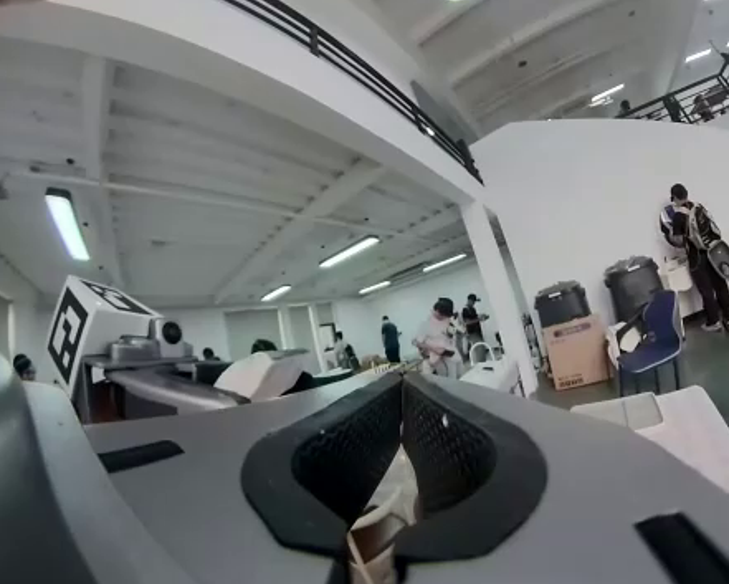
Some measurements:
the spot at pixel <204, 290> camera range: 4.66 m
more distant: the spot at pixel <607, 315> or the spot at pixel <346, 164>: The spot at pixel <607, 315>
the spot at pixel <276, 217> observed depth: 2.56 m
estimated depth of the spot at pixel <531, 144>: 2.62 m
